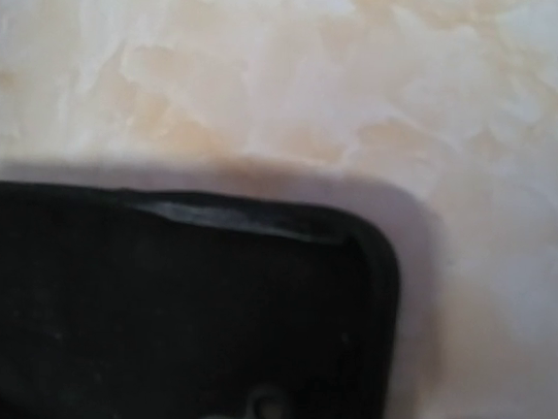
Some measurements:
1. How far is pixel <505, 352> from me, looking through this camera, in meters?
0.091 meters
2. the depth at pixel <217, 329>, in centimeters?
11.7 centimeters
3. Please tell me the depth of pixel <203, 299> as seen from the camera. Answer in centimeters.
11.9 centimeters
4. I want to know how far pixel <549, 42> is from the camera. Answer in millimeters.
93 millimeters
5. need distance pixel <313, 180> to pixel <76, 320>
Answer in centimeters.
7.8 centimeters
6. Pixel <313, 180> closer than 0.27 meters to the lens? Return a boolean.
True
